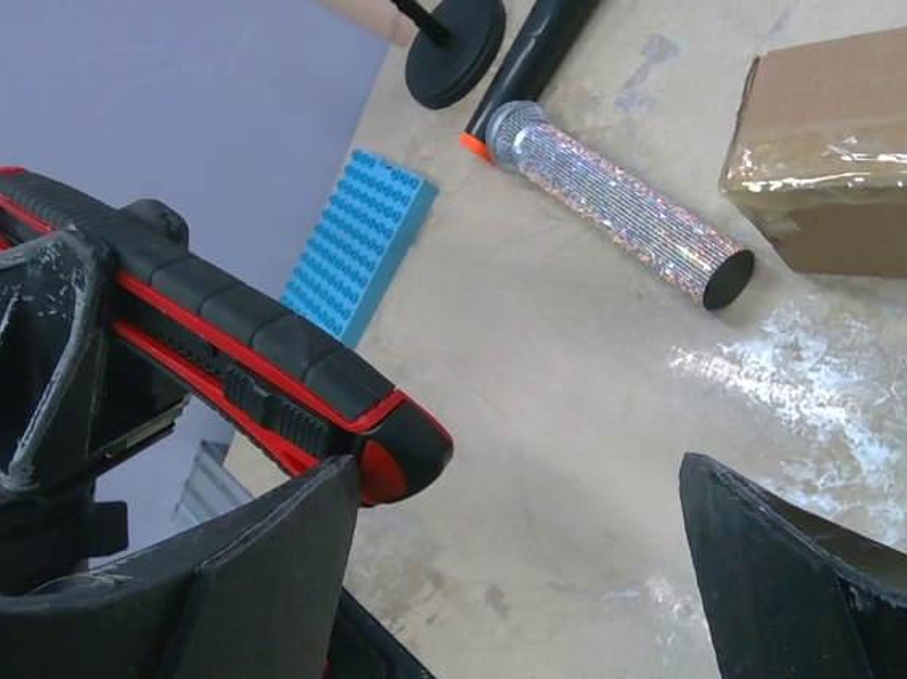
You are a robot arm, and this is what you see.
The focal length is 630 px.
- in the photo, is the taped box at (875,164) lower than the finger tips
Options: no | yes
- no
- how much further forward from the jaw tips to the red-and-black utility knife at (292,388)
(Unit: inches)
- 0.5 in
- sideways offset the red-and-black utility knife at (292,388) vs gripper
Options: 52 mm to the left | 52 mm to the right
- 52 mm to the left
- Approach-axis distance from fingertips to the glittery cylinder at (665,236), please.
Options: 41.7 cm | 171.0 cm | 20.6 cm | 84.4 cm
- 20.6 cm
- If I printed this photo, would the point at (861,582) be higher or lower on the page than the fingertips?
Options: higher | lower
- lower
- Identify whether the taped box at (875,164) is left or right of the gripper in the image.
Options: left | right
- right
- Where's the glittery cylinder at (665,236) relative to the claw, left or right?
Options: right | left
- right
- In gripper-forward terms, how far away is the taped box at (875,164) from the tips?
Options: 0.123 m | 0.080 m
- 0.123 m
